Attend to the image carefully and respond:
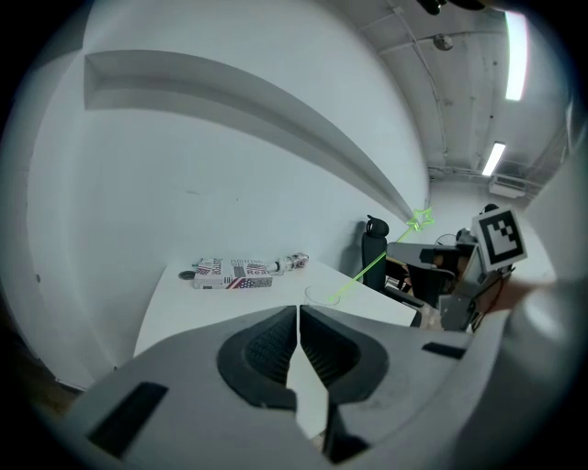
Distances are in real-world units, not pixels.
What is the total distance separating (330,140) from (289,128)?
25.6 centimetres

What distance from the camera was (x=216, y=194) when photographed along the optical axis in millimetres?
492

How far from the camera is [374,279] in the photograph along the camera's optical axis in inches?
39.57

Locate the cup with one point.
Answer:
(321, 294)

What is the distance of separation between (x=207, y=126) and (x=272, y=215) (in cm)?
47.9

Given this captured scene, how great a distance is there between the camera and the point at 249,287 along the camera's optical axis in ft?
1.418

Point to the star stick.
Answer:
[421, 218]

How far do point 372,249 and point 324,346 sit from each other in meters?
1.116

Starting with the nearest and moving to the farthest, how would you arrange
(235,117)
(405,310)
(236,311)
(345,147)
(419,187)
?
(236,311) → (405,310) → (235,117) → (345,147) → (419,187)

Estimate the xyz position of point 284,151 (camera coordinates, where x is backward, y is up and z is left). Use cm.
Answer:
(-62.3, 41.7, 5.5)

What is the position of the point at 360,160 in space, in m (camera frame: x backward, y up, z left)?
(-0.854, 0.528, -0.457)

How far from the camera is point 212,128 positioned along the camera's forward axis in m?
0.420

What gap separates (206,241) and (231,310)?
0.319 meters

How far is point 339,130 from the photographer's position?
594 millimetres

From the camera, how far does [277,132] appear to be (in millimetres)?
581

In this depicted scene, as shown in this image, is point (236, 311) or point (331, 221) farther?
point (331, 221)

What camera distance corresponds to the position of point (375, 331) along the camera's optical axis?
0.060m

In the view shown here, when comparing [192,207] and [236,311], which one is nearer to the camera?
[236,311]

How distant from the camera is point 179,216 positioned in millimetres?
426
